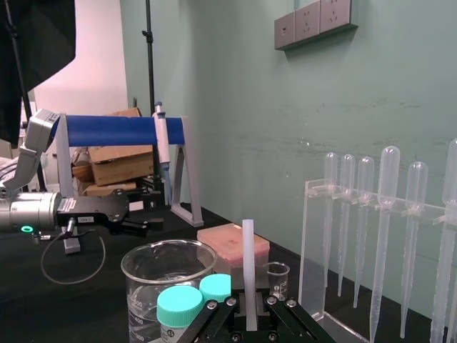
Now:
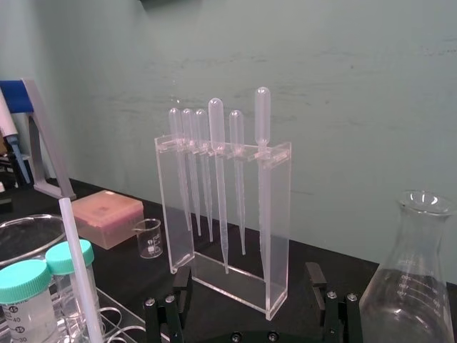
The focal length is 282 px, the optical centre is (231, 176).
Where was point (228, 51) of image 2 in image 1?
[373, 97]
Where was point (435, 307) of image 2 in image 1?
out of view
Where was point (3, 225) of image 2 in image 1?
[160, 243]
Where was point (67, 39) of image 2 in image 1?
[213, 85]
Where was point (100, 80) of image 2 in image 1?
[235, 120]
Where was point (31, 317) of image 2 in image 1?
out of view
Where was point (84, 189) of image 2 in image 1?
[209, 217]
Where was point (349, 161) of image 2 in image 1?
out of view
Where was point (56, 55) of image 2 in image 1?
[202, 98]
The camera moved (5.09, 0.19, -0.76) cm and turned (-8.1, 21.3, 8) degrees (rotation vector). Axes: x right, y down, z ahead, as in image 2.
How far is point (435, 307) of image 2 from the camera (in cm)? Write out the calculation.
In image 1: out of view, so can't triangulate
Depth: about 22.3 cm
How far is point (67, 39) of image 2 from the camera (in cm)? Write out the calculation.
In image 1: (213, 85)
Lens distortion: small
Corrected for the turn = (213, 85) rotated by (8.1, -21.3, -8) degrees = (76, 37)
Shift in x = 76 - 67 = 9 px, too small to triangulate
Depth: about 106.7 cm
